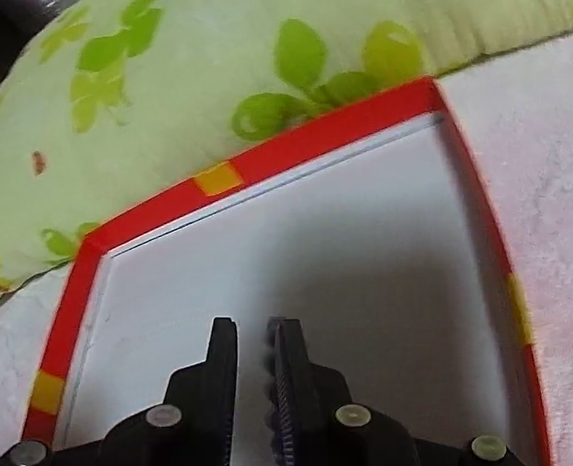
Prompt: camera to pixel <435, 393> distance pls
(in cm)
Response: 14.9 centimeters.

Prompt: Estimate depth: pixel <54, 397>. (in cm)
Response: 24.6 centimeters.

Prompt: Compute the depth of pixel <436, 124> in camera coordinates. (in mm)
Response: 218 millimeters.

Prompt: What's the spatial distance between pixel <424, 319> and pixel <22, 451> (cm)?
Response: 14.7 centimeters.

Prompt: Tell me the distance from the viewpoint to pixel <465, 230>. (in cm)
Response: 18.0 centimeters.

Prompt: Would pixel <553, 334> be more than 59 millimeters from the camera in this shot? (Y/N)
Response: Y.

